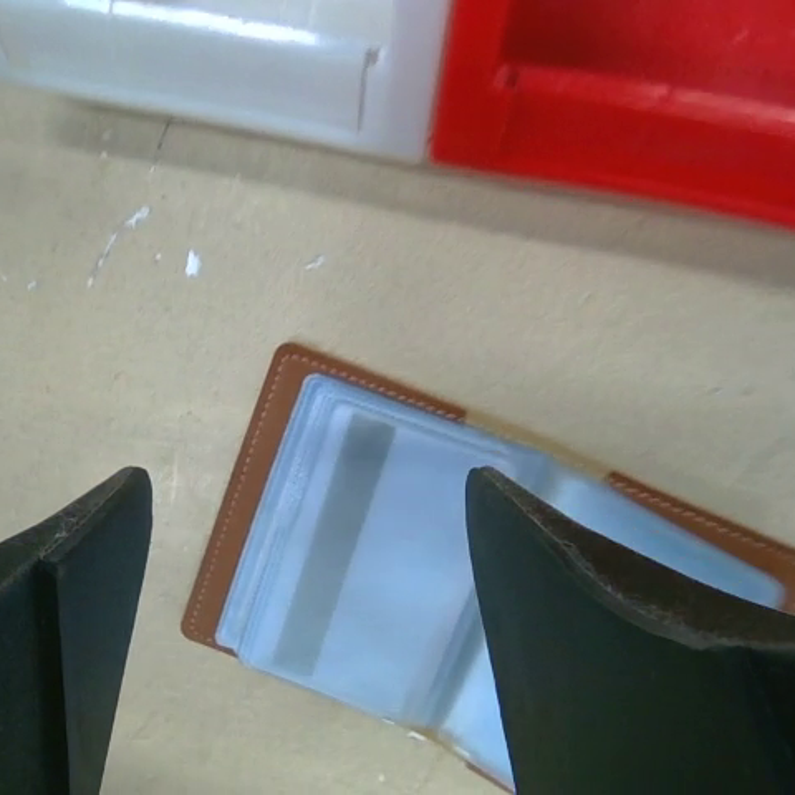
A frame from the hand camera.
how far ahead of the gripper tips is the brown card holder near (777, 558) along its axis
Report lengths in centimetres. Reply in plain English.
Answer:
The approach-axis offset between the TCP and the brown card holder near (777, 558) is 1.1 cm.
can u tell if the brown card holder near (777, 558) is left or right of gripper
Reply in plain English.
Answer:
To center on the brown card holder near (777, 558), the arm must translate right.
